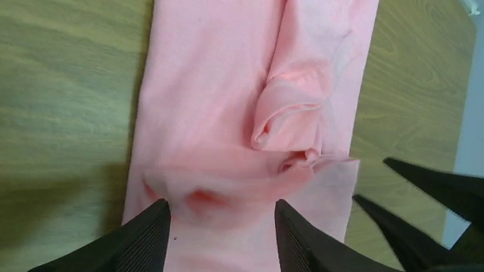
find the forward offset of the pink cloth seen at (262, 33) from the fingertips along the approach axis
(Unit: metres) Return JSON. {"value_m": 0.13}
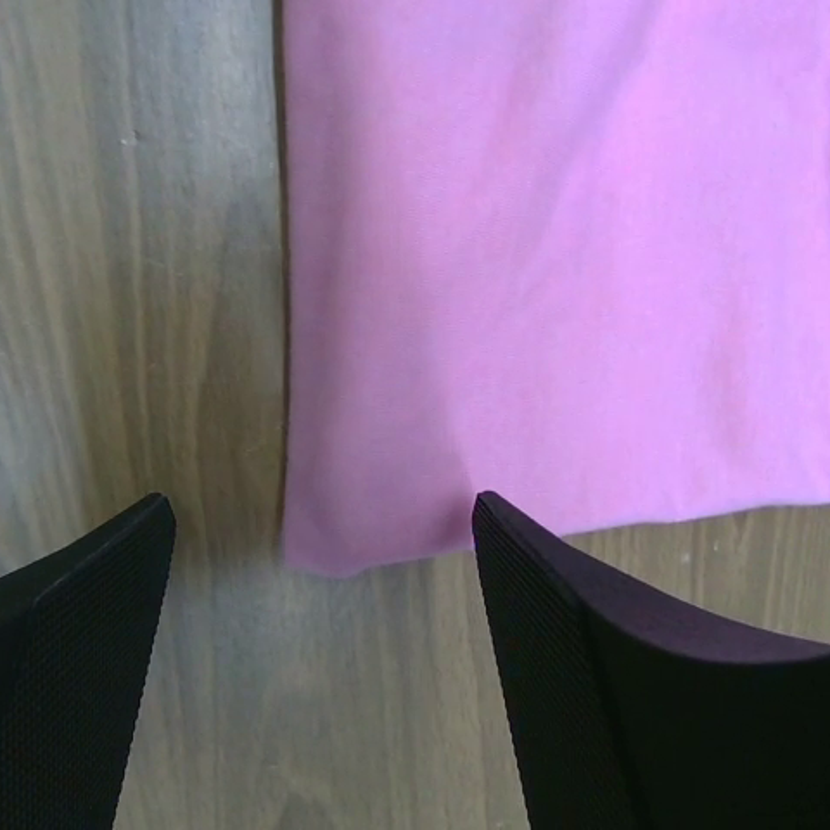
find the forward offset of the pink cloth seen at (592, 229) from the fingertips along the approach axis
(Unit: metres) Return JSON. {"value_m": 0.06}
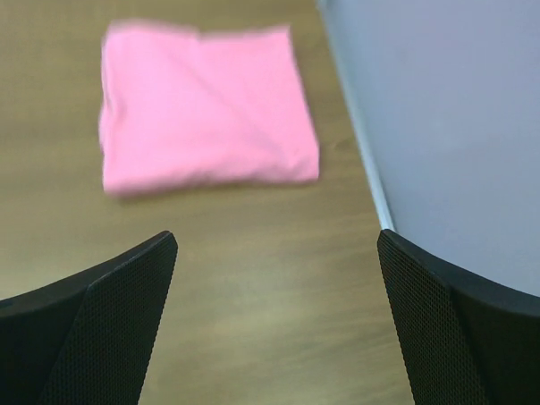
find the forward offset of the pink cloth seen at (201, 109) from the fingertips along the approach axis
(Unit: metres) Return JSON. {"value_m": 0.25}
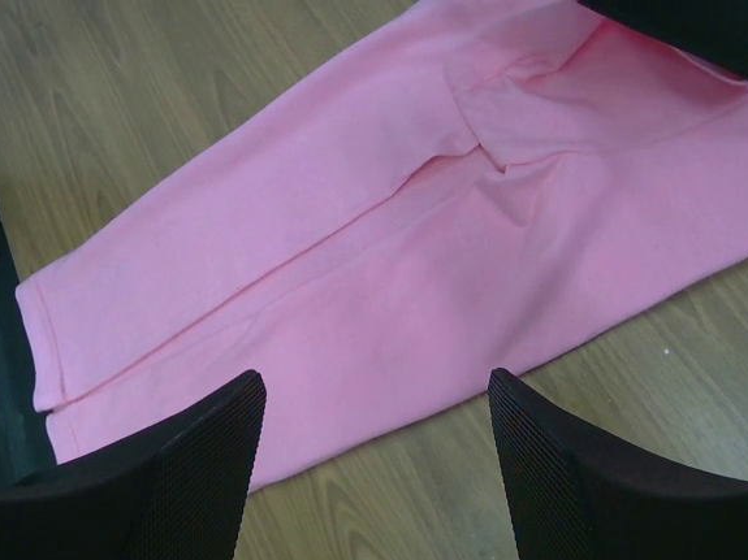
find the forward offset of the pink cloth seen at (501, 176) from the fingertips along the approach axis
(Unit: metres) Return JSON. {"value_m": 0.15}
